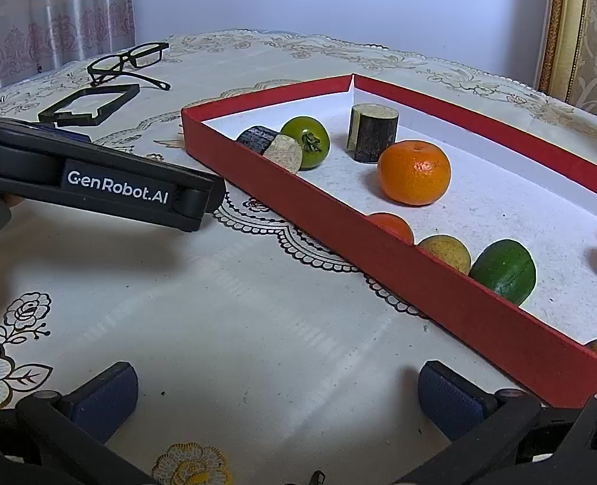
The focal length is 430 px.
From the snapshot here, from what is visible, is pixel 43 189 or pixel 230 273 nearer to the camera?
pixel 43 189

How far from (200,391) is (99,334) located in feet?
0.179

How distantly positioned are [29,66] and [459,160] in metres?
1.209

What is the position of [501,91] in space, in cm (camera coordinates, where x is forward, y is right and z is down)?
(52.6, 27.8, -20.9)

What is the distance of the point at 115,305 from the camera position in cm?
18.2

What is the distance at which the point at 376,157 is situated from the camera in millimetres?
298

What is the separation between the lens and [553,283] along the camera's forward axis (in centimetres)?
20.2

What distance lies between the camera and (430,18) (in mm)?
880

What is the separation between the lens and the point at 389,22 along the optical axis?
3.045 feet

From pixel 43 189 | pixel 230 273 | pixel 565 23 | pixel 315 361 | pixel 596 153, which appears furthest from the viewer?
pixel 565 23

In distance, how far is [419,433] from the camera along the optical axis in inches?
5.32

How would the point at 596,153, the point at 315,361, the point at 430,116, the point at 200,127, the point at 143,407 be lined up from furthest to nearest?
the point at 596,153
the point at 430,116
the point at 200,127
the point at 315,361
the point at 143,407

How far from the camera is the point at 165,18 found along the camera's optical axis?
119.3 cm

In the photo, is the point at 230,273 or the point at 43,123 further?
the point at 43,123

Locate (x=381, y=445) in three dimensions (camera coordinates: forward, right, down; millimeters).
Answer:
(131, 28, 67)

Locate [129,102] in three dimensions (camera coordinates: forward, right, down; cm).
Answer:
(42.9, -18.1, -15.3)

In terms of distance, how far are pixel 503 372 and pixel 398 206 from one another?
12.5 centimetres

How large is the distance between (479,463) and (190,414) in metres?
0.105

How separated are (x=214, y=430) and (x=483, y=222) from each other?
0.634ft

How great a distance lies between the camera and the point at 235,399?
14.5cm

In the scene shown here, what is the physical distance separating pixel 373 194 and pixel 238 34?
2.203 ft

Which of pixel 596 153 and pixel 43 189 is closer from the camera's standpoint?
pixel 43 189

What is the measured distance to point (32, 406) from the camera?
0.073m
